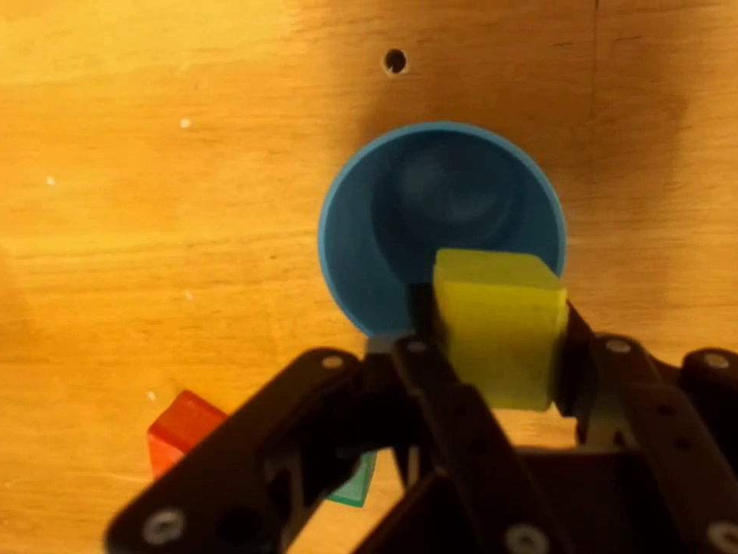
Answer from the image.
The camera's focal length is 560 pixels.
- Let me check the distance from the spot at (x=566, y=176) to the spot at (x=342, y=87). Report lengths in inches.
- 4.0 in
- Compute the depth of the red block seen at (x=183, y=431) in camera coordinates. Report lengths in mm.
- 300 mm
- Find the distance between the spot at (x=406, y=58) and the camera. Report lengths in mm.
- 233 mm
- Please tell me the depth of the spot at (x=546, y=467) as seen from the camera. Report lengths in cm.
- 9.1 cm
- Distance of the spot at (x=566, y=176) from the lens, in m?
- 0.234 m
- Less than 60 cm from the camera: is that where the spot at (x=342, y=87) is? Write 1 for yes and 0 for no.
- 1
